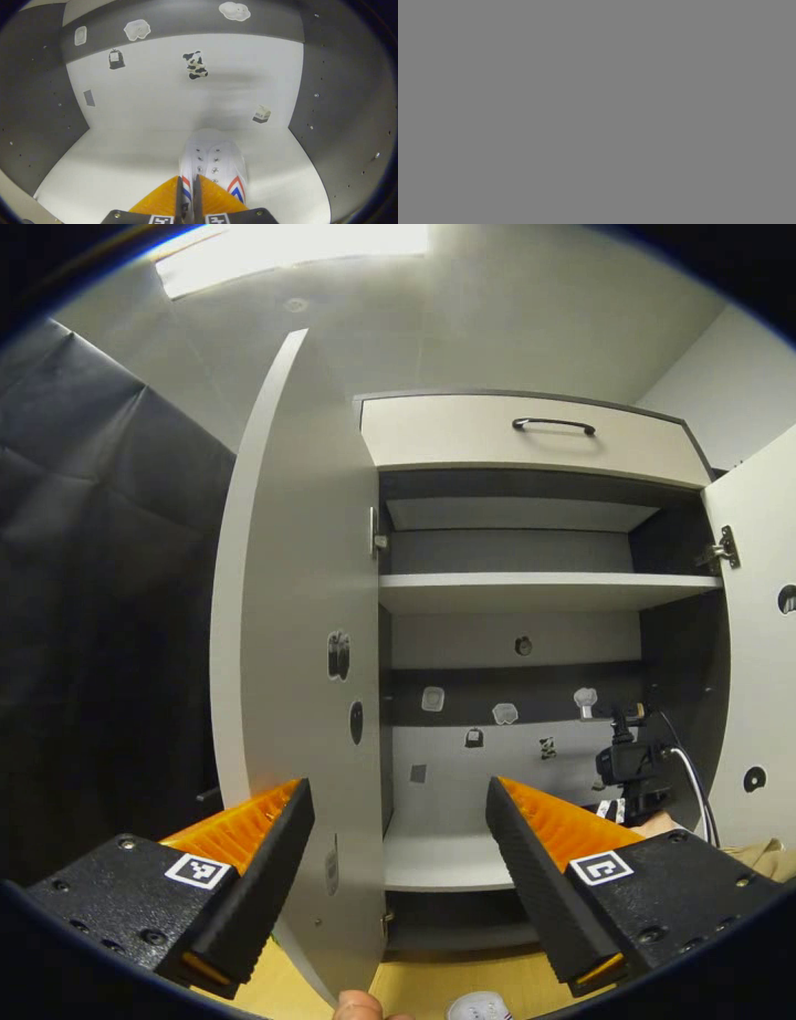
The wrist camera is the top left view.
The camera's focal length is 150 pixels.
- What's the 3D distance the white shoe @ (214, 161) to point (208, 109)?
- 0.118 meters
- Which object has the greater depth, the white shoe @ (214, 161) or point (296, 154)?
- point (296, 154)
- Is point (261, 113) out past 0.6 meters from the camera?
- no
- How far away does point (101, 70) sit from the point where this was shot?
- 0.217 meters
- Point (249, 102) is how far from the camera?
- 0.245 meters
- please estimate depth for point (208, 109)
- 0.256 meters
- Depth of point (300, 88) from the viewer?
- 0.216 meters
